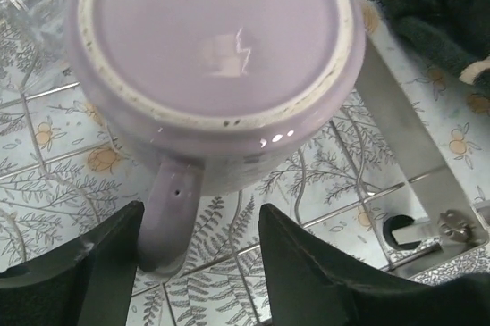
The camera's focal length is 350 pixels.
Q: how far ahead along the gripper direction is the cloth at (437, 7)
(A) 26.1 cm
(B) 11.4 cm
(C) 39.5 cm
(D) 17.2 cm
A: D
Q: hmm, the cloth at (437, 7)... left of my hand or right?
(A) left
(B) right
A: B
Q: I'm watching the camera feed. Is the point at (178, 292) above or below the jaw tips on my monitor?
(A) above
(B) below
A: B
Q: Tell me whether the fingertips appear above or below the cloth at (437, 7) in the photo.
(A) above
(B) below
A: B
